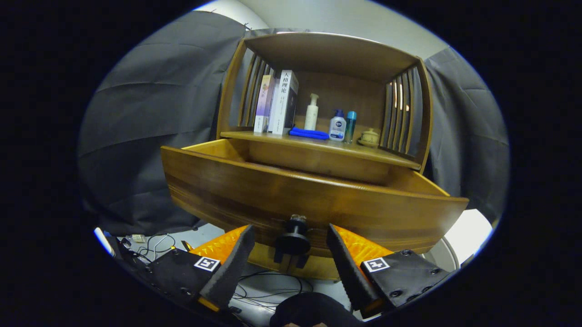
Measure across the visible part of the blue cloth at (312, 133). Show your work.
Real size ≈ 14.0 cm
Opposite edges: (289, 130), (329, 136)
Apparent size = √((329 − 289)² + (136 − 130)²) = 40 px
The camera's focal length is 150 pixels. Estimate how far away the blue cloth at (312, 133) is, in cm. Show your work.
Depth = focal length × real size / apparent size = 150 × 14.0 / 40 = 52.5 cm
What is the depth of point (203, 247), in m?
0.09
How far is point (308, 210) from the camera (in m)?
0.15
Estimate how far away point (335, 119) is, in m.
0.52
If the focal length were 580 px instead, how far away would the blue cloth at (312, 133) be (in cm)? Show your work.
Depth = focal length × real size / apparent size = 580 × 14.0 / 40 = 203.0 cm
